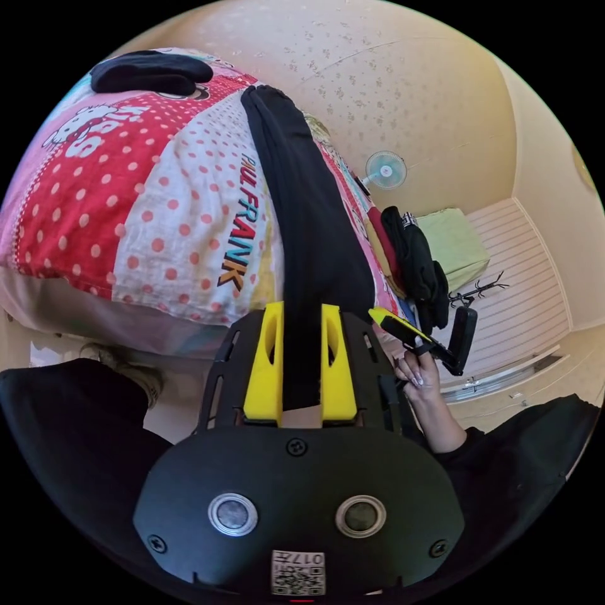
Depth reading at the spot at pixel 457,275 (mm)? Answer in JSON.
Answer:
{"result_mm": 1767}
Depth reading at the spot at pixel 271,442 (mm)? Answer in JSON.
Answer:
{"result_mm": 46}
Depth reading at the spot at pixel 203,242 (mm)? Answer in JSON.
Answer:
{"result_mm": 121}
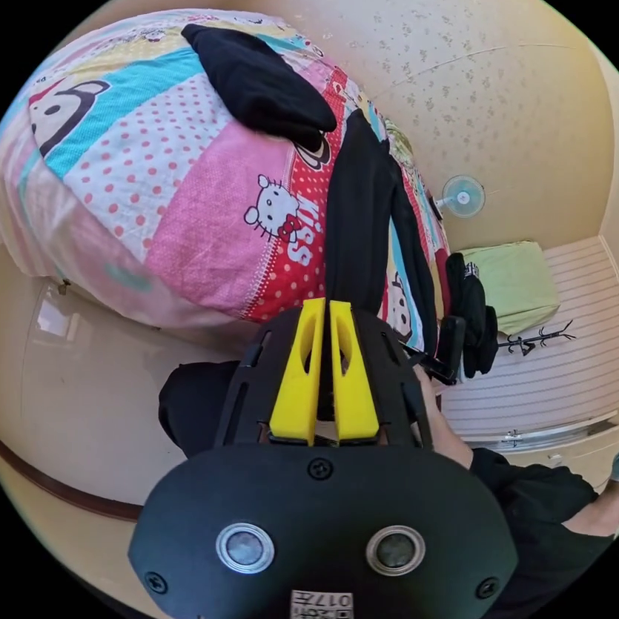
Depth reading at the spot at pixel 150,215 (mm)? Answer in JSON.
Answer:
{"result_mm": 154}
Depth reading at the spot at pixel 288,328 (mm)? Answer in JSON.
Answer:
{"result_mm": 101}
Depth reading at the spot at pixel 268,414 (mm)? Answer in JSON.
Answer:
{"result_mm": 67}
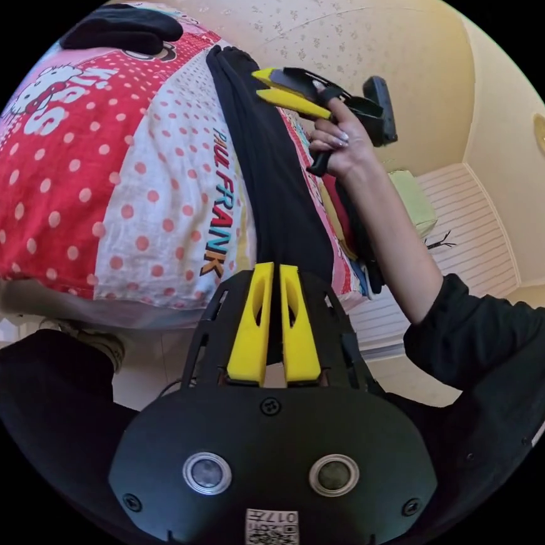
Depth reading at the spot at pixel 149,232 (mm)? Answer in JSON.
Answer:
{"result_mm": 101}
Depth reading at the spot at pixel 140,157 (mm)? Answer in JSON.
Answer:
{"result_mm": 88}
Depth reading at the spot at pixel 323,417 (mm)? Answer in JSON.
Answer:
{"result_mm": 43}
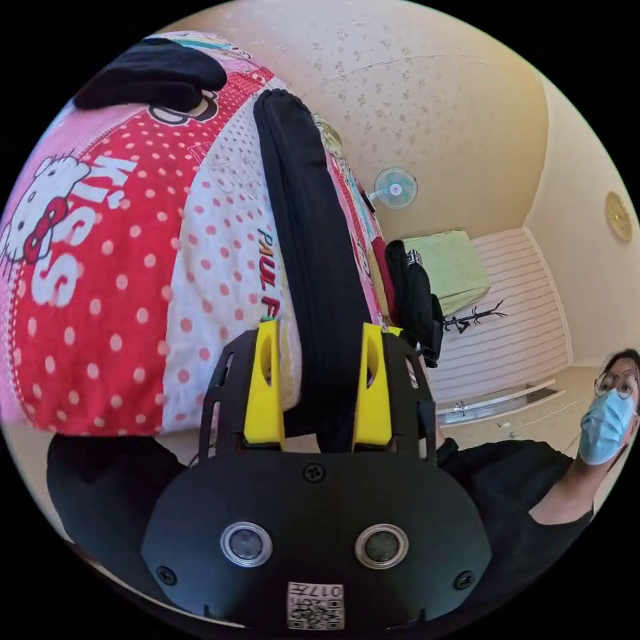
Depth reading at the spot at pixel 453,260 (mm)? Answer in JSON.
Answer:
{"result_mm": 2023}
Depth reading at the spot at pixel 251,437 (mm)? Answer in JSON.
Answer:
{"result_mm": 60}
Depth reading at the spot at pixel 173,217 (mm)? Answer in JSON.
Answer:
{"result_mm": 97}
